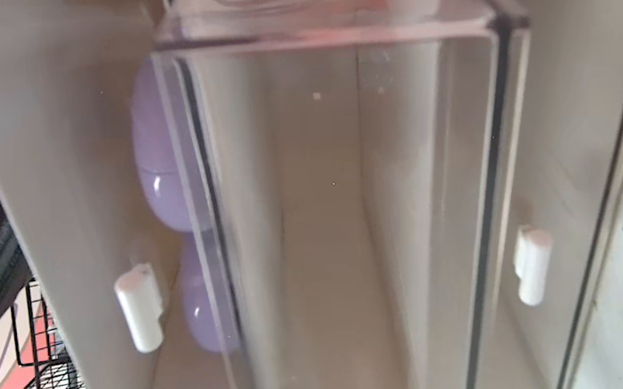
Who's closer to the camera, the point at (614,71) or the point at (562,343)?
point at (614,71)

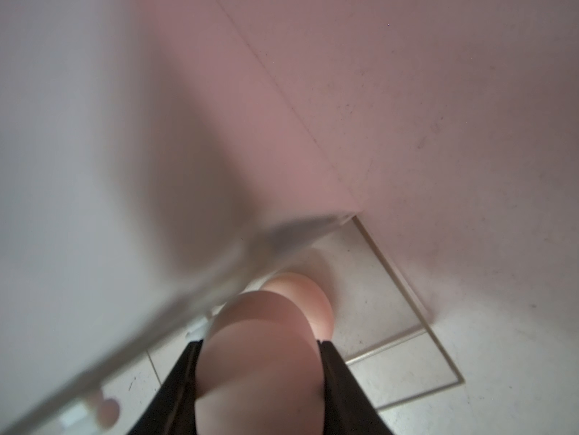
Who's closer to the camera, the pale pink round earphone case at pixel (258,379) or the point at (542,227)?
pale pink round earphone case at pixel (258,379)

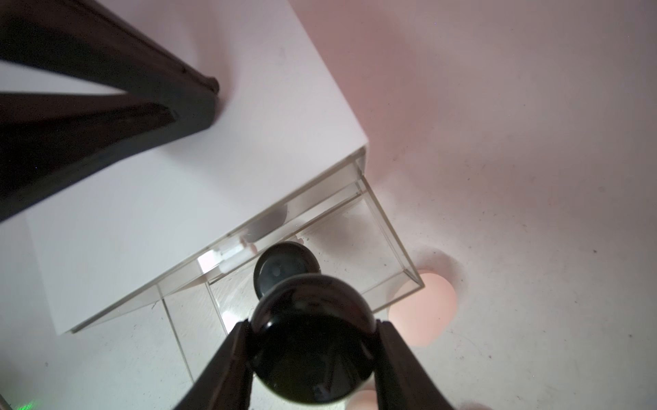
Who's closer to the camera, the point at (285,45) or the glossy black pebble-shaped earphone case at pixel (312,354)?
glossy black pebble-shaped earphone case at pixel (312,354)

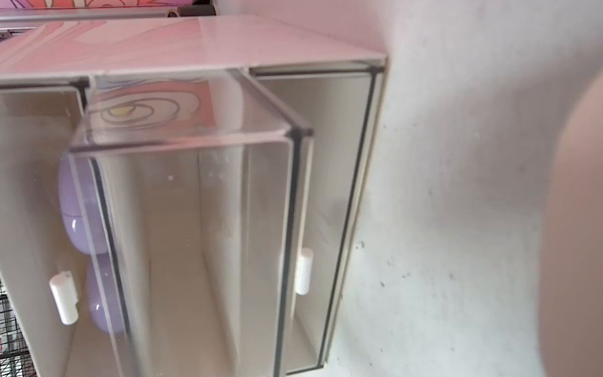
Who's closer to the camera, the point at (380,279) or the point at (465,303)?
point at (465,303)

